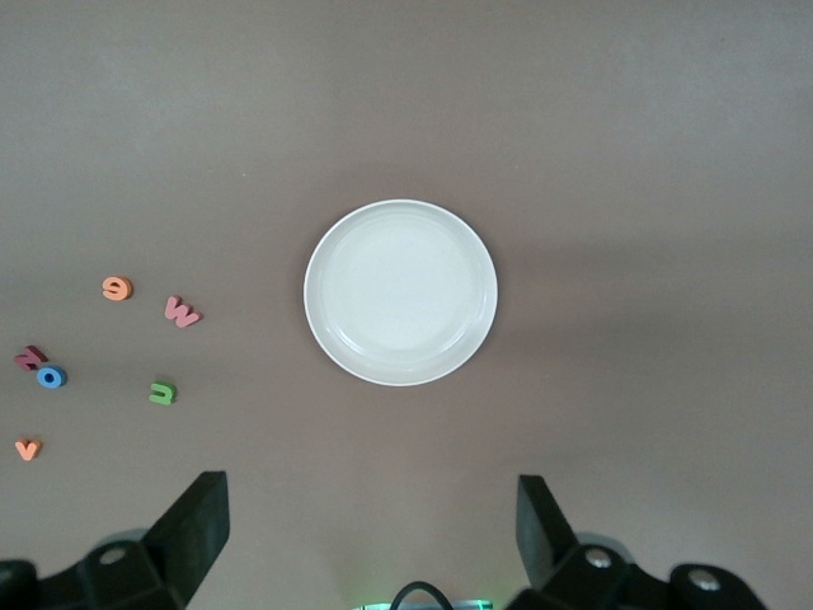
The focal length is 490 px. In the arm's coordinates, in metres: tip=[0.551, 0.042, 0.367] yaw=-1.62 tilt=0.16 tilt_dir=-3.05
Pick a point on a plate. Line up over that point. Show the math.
Plate: at (399, 278)
Going straight down, the gripper lands at: (387, 271)
Offset right in the picture ≈ 0.011 m
Offset up in the picture ≈ -0.009 m
Picture right, in the arm's axes = (cos(yaw), sin(yaw)) = (cos(-1.62), sin(-1.62)) = (-0.049, -0.999)
Picture up, in the arm's axes = (-sin(yaw), cos(yaw)) = (0.999, -0.049)
Move = offset right * picture right + offset up * picture up = 0.011 * (-0.049, -0.999) + (-0.009) * (0.999, -0.049) = (-0.010, -0.011) m
Target = tip + move = (0.551, 0.042) + (-0.010, -0.011) = (0.541, 0.031) m
Distance to move = sqrt((-0.010)^2 + (-0.011)^2) = 0.015 m
Already lined up (within 0.02 m)? 0.015 < 0.02, so yes
